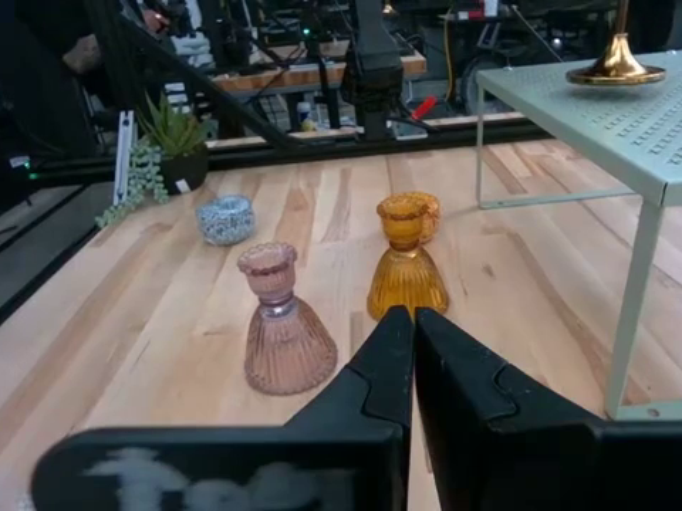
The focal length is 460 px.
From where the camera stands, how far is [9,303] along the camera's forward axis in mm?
474

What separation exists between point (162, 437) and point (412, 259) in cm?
34.2

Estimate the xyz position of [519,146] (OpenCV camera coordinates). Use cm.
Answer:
(28.2, -17.2, 70.8)

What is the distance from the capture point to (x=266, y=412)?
0.312 meters

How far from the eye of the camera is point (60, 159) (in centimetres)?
81.3

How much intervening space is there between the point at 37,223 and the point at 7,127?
0.281m

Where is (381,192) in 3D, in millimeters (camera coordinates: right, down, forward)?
(55, -84, 613)

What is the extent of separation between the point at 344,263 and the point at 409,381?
0.395 meters

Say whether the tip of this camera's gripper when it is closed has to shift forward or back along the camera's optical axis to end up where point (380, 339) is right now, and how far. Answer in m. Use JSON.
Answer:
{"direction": "back", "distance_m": 0.022}

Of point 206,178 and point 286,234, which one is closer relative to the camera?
point 286,234

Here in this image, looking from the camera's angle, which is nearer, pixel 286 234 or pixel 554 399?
pixel 554 399

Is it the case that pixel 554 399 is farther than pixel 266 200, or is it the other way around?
pixel 266 200

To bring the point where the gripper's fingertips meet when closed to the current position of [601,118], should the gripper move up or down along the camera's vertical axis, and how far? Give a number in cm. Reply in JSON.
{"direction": "up", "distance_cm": 10.7}

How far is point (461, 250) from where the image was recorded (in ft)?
1.506

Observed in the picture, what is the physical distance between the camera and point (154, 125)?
2.282 ft

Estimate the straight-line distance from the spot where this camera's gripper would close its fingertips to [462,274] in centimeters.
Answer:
32.6

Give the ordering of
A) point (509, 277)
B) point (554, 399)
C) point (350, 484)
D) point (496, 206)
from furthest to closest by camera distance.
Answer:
1. point (496, 206)
2. point (509, 277)
3. point (554, 399)
4. point (350, 484)

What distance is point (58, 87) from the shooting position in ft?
2.808

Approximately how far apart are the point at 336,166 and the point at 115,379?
0.465 metres

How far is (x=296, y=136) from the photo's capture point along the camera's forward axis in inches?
30.97

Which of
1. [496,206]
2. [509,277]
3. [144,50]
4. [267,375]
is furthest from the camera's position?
[144,50]

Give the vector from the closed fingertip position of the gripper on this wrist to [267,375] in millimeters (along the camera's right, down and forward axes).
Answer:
(-69, 64, 215)

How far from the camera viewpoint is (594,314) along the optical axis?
0.350 metres

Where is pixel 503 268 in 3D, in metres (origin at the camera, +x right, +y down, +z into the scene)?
(0.152, 0.013, 0.421)

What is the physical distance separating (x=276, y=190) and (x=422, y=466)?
0.475 metres

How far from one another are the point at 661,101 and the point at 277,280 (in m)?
0.292

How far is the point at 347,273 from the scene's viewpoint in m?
0.448
